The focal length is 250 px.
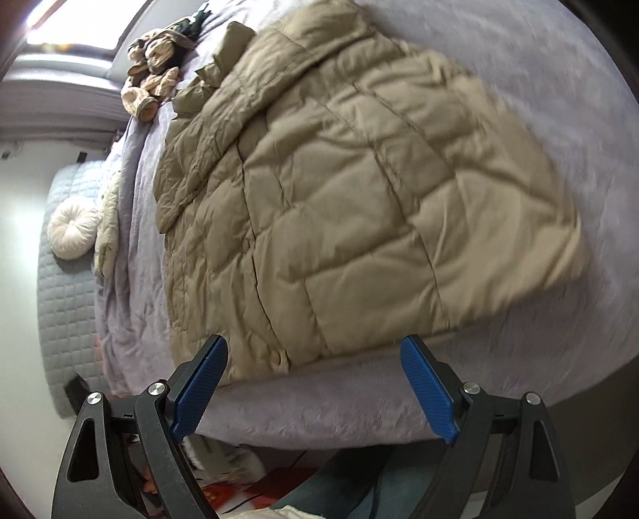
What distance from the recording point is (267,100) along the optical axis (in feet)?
0.757

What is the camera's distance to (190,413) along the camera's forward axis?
0.068m

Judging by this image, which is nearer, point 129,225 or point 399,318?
point 399,318

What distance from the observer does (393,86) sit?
15.5 cm

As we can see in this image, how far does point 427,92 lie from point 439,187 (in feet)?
0.280

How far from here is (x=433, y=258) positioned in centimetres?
14.1

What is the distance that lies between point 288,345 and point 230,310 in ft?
0.284

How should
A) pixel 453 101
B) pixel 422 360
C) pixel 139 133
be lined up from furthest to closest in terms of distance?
1. pixel 139 133
2. pixel 453 101
3. pixel 422 360

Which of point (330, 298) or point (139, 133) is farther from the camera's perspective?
point (139, 133)

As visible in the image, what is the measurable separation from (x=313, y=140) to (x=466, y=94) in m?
0.141

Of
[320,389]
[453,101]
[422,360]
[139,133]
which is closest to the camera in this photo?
[422,360]

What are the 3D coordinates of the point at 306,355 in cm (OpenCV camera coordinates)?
(-0.5, 7.1, 19.5)

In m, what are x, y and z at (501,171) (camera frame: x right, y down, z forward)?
(0.123, -0.065, 0.113)

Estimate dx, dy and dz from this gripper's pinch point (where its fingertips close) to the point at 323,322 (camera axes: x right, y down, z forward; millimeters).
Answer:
(7, 3, 52)

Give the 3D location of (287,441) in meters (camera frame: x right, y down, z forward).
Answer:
(-0.030, 0.205, 0.239)

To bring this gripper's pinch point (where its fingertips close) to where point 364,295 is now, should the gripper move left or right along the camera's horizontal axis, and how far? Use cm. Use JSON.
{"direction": "right", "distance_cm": 3.4}

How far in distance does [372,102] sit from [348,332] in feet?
0.617

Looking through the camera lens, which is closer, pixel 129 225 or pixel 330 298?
pixel 330 298

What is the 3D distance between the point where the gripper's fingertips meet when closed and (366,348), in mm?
55

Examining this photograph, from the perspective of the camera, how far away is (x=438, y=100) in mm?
133

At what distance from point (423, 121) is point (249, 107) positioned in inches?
8.11

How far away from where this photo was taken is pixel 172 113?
54.3 centimetres

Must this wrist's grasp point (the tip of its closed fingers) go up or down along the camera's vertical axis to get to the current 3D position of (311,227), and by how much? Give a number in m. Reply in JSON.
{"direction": "up", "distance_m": 0.071}

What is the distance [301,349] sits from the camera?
19.5 centimetres

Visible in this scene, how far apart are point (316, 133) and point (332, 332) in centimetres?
17.1

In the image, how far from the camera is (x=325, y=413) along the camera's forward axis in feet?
0.676

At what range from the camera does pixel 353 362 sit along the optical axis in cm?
18.3
